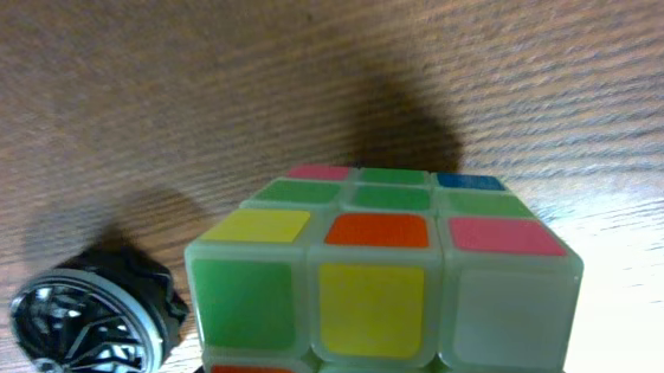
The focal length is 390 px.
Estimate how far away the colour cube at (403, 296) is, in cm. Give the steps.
Physical span ≈ 5.7 cm
Opposite edges: (193, 296), (577, 296)
Apparent span = 577 − 193 = 384 px
Distance = focal length × physical span ÷ apparent span = 390 × 5.7 ÷ 384 = 5.8 cm
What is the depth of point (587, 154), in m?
0.11
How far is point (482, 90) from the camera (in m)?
0.11
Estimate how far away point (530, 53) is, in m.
0.10
